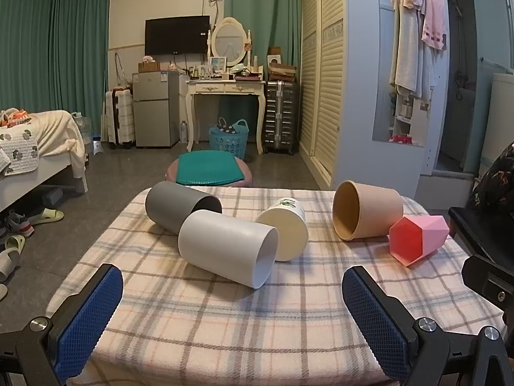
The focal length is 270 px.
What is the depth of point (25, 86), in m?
2.379
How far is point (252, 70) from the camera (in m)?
2.553
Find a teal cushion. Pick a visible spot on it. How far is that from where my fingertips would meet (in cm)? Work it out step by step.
Where the fingertips would meet: at (230, 261), depth ≈ 13.1 cm
Teal cushion: at (201, 166), depth ≈ 79.8 cm
Forward = object depth - fingertip depth = 79.8 - 13.1 = 66.7 cm
Right of the fingertips ≈ -8.9 cm
Down from the fingertips ≈ -10.8 cm
Distance = sqrt(forward^2 + right^2 + down^2) = sqrt(66.7^2 + (-8.9)^2 + (-10.8)^2) = 68.2 cm
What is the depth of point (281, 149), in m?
2.618
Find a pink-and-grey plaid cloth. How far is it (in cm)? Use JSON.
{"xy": [189, 338], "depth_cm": 22.3}
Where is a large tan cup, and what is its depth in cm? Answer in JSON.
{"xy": [364, 209], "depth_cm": 32.9}
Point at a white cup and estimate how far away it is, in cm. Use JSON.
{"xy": [286, 216], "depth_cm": 31.5}
